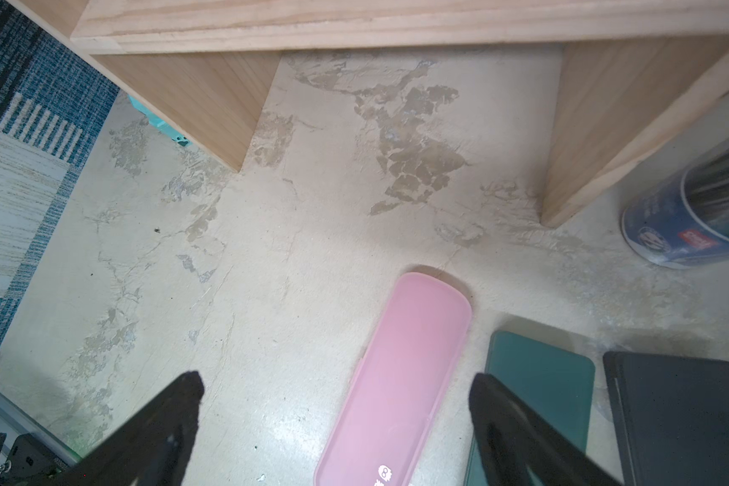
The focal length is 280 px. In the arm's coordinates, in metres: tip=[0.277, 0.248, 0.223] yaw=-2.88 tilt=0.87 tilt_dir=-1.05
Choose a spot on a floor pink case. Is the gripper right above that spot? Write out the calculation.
Floor pink case: at (400, 381)
Going straight down, the gripper lands at: (398, 364)
Gap right in the image ≈ 0.001 m
Gap up in the image ≈ -0.014 m
Image right, in the arm's axes = (cos(yaw), sin(yaw)) = (cos(-2.88), sin(-2.88)) = (-0.966, -0.259)
Image up, in the arm's axes = (-sin(yaw), cos(yaw)) = (0.259, -0.966)
Move = gap right × image right + gap up × image up = 0.001 × (-0.966, -0.259) + (-0.014) × (0.259, -0.966) = (-0.005, 0.013) m
Target = tip + move = (0.277, 0.248) + (-0.005, 0.013) = (0.272, 0.261) m
Length of the move = √((-0.005)² + 0.013²) = 0.014 m
Lined up (within 0.02 m)? 0.014 < 0.02, so yes
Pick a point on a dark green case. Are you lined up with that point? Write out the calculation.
Dark green case: at (549, 376)
Going straight down, the gripper lands at: (398, 364)
Gap right in the image ≈ 0.122 m
Gap up in the image ≈ -0.005 m
Image right, in the arm's axes = (cos(yaw), sin(yaw)) = (cos(-2.88), sin(-2.88)) = (-0.966, -0.259)
Image up, in the arm's axes = (-sin(yaw), cos(yaw)) = (0.259, -0.966)
Move = gap right × image right + gap up × image up = 0.122 × (-0.966, -0.259) + (-0.005) × (0.259, -0.966) = (-0.119, -0.027) m
Target = tip + move = (0.277, 0.248) + (-0.119, -0.027) = (0.158, 0.221) m
Length of the move = √((-0.119)² + (-0.027)²) = 0.122 m
Lined up (within 0.02 m)? 0.122 ≥ 0.02, so no
